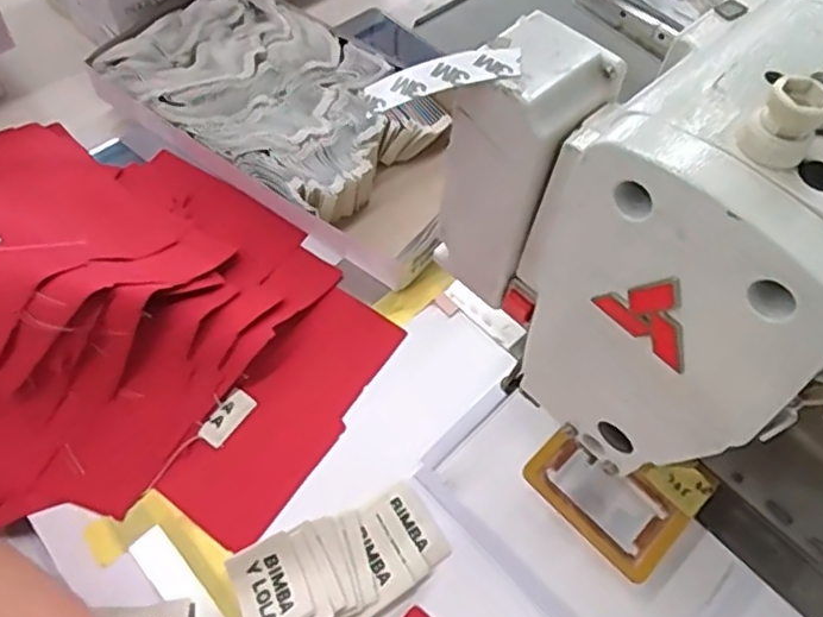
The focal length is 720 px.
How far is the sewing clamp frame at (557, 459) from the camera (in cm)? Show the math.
Edge pixels: (538, 449), (666, 554)
Actual size ≈ 9.0 cm
Size in the image = √((666 − 538)² + (554 − 449)²) = 166 px
Distance from the camera = focal length × actual size ÷ size in the image = 720 × 9.0 ÷ 166 = 39.0 cm
